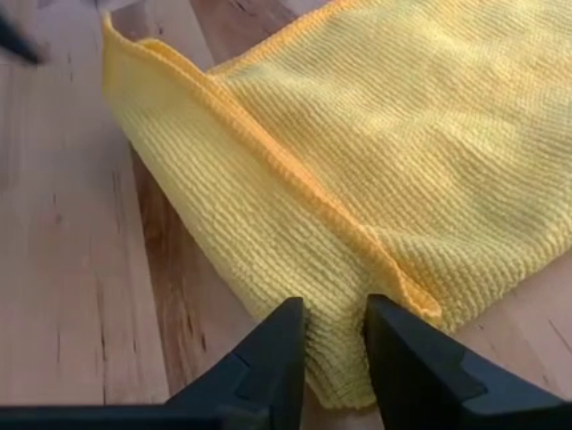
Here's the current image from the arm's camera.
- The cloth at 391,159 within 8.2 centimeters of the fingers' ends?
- yes
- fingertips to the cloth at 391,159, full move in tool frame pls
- 1.6 centimeters to the right, 3.4 centimeters up, 3.1 centimeters forward
